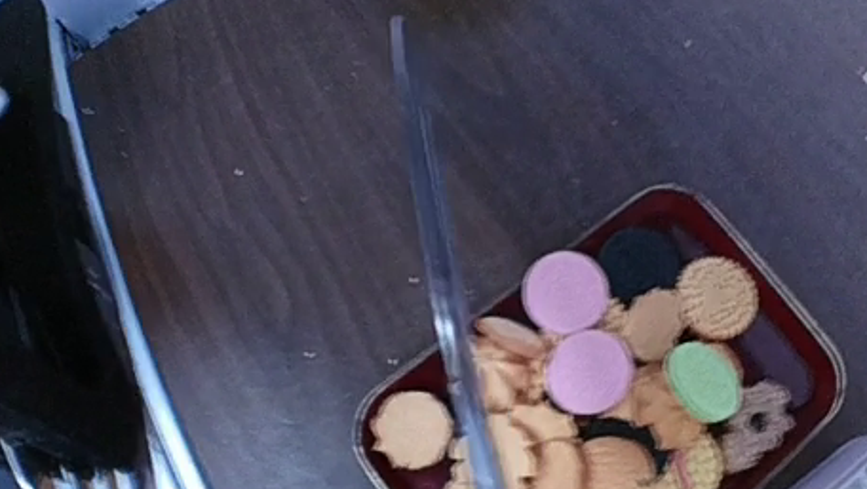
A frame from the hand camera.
the tan cookie near column 413, row 427 how wide
1. 69mm
2. 41mm
=> 2
How far from the camera would you say the tan cookie near column 413, row 427 is?
1. 553mm
2. 329mm
3. 196mm
=> 2
Say the depth of the red tray near column 782, row 347.
1. 236mm
2. 347mm
3. 160mm
=> 2
Find the real distance, not the image one, between the tan cookie near column 413, row 427 and the red tray near column 782, row 347.
1. 386mm
2. 211mm
=> 2
